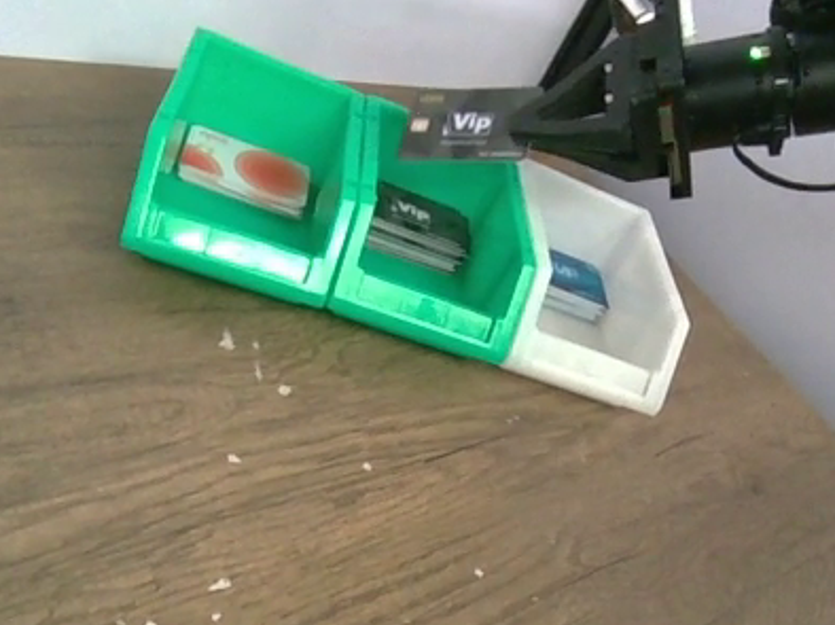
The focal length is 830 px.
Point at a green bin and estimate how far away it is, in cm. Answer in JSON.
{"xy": [232, 90], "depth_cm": 57.3}
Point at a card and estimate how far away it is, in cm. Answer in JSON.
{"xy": [452, 121], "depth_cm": 51.7}
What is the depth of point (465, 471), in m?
0.501
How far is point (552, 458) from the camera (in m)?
0.542
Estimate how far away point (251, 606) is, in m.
0.382
